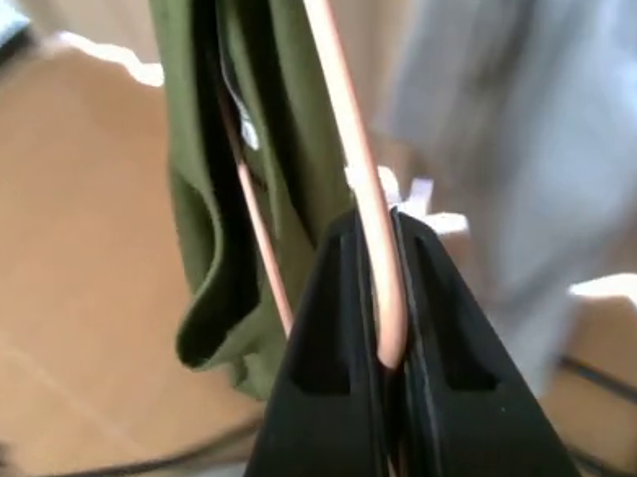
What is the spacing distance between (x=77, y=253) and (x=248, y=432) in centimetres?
61.4

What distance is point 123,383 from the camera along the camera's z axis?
1.132 m

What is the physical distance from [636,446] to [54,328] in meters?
1.218

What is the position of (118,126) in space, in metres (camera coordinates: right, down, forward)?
(-0.525, -0.295, 1.429)

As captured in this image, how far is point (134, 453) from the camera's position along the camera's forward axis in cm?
105.8

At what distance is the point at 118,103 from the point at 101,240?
15.72 inches

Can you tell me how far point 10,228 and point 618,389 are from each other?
142.8 centimetres

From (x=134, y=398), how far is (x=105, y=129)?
0.721 m

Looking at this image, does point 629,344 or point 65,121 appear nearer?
point 629,344

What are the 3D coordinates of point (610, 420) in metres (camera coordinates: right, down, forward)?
(0.541, 0.338, 0.953)

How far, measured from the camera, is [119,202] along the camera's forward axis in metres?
1.340

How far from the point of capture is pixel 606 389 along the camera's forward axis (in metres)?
0.977

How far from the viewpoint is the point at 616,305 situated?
1047 mm

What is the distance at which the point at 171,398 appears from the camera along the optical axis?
3.615 ft

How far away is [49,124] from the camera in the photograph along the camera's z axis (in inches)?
58.26

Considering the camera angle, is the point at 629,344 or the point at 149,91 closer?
the point at 629,344

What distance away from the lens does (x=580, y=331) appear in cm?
104.2

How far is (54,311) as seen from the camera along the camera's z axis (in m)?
1.238

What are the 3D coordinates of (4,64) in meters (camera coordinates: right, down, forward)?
(-0.922, -0.512, 1.604)

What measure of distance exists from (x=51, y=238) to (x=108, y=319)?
0.287 meters
